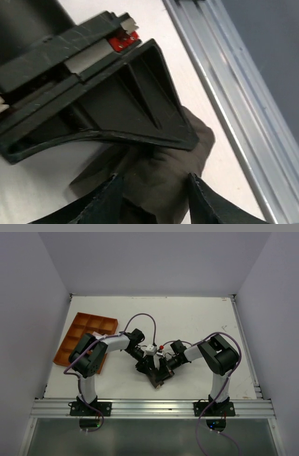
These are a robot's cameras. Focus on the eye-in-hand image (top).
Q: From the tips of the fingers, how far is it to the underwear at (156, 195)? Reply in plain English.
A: Distance from the fingertips to the underwear at (156, 195): 0.4 inches.
